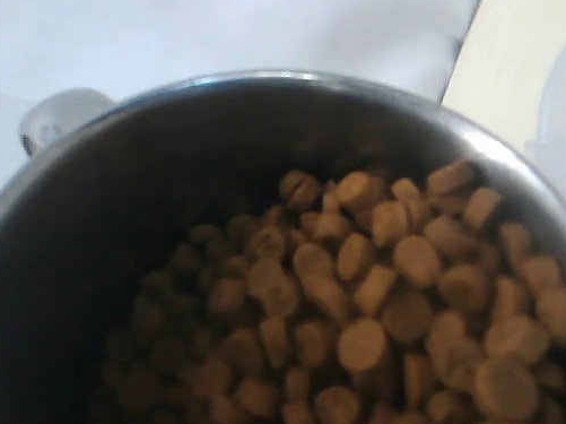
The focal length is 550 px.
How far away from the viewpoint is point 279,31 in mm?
348

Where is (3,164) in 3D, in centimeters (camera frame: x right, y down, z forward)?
(-16.4, -2.8, 33.2)

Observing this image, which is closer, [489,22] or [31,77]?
[31,77]

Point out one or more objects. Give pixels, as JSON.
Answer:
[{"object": "steel mug", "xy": [269, 80]}]

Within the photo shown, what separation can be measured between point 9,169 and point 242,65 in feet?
0.50

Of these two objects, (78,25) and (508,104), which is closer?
(78,25)

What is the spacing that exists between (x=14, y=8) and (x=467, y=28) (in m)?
0.29

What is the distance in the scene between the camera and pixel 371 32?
14.40 inches

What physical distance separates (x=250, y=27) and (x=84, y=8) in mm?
95

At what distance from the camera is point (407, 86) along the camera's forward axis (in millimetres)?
392

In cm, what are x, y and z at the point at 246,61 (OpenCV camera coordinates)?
(-2.3, -9.5, 35.0)

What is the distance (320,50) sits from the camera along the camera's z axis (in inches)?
14.21

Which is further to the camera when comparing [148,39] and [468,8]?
[468,8]

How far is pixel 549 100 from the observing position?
326 mm

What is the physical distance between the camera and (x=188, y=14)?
0.33 metres

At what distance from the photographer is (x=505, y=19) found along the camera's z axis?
0.37 meters

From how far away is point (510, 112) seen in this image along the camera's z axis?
1.164ft

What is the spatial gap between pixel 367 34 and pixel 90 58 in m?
0.17
